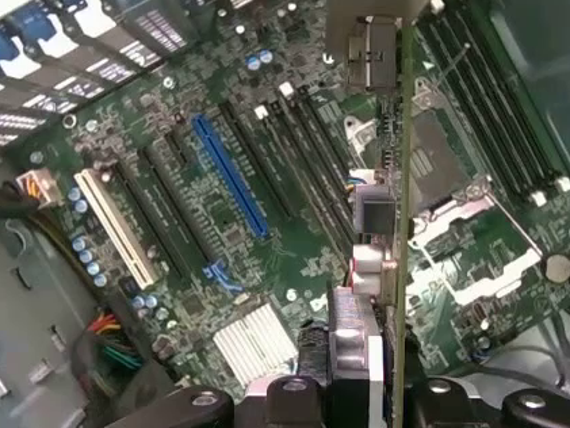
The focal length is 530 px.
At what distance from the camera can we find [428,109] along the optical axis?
352 mm

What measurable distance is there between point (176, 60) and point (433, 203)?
0.199 meters

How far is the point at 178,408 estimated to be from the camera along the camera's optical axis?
0.100 meters

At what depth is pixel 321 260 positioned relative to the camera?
367 millimetres

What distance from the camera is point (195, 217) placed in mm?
366

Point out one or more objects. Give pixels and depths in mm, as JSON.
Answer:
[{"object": "green board", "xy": [237, 179], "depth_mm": 355}]

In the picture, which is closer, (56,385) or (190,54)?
(56,385)

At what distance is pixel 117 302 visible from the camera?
1.181 feet

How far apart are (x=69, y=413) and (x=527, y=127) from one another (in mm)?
328

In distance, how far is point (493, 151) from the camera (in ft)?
1.160

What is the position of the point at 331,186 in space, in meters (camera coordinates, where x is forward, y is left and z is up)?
(0.360, -0.032, 0.019)

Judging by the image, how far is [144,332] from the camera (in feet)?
1.202

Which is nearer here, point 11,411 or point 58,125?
point 11,411

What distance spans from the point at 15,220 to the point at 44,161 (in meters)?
0.053

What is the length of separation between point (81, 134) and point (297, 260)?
0.167m

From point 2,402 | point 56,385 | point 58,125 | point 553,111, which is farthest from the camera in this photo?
point 58,125

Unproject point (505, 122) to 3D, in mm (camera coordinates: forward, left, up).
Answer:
(352, -152, 63)

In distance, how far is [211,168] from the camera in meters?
0.363
